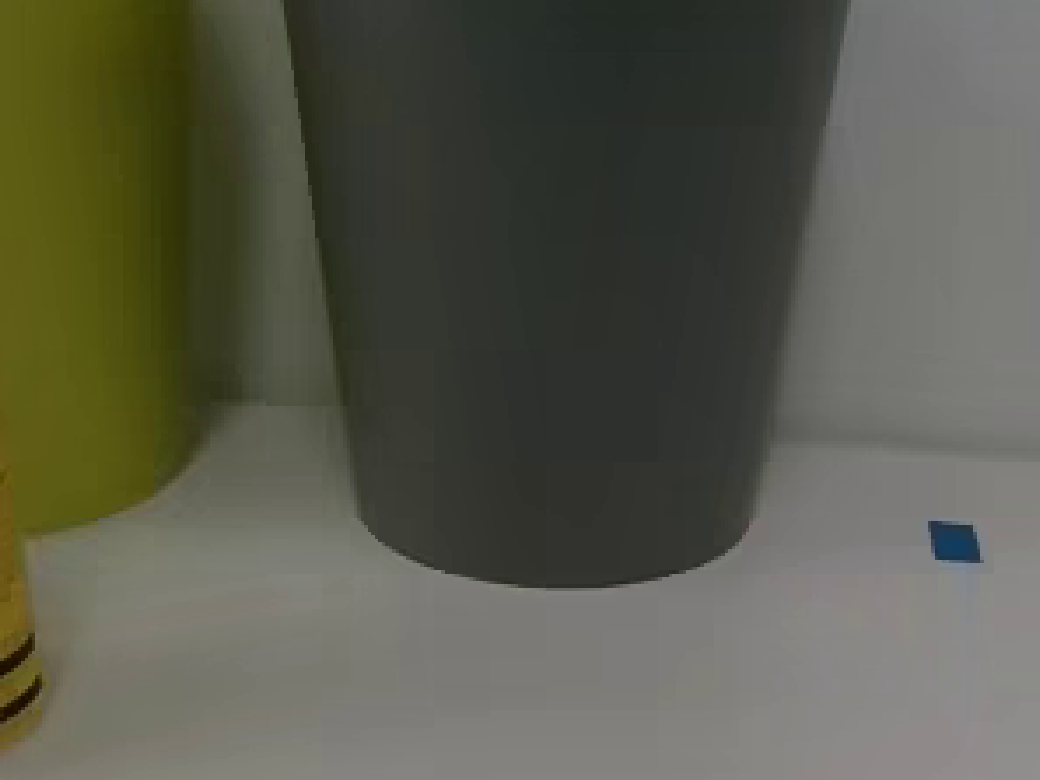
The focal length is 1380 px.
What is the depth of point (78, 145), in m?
0.447
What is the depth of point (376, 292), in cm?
45.0
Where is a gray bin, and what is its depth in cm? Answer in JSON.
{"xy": [558, 204], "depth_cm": 41.6}
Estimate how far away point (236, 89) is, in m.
0.576
